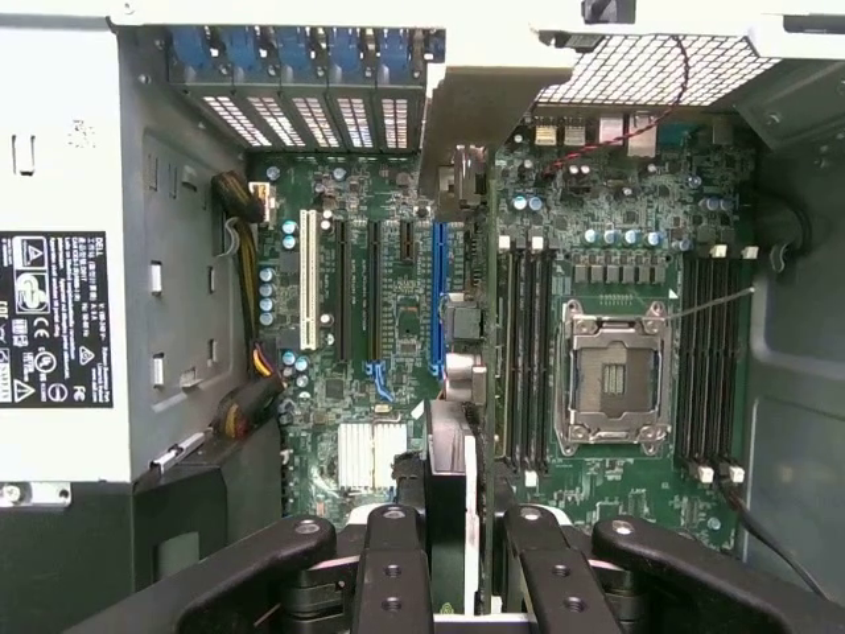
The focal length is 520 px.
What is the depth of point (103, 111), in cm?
18.4
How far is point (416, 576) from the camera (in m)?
0.082
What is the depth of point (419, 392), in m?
0.338
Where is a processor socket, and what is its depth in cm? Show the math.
Location: (614, 359)
Edges: (611, 442), (614, 316)
Size in pixels = √((614 − 611)² + (442 − 316)²) = 126 px
True size ≈ 8.3 cm
Distance = focal length × true size ÷ size in pixels = 520 × 8.3 ÷ 126 = 34.3 cm
